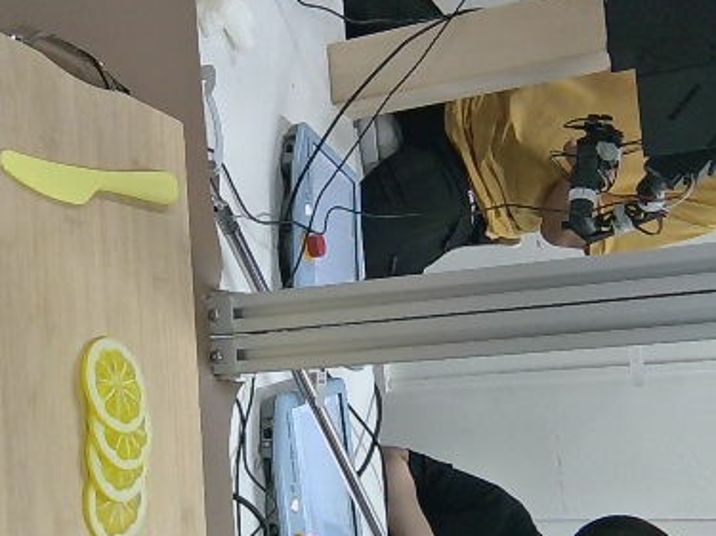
Guess how far point column 294, row 325 is from the lens. [cm] Round it. 66 cm.
I'd like to know which is nearer the camera: point column 126, row 216 or point column 566, row 52. Point column 126, row 216.
What's the distance from my viewpoint to point column 42, row 395 (cm)? Round it. 47 cm.
Camera distance of point column 275, row 269 (cm)? Round it. 107 cm.
Which is the far one, point column 210, row 206 or point column 548, row 269? Point column 210, row 206.
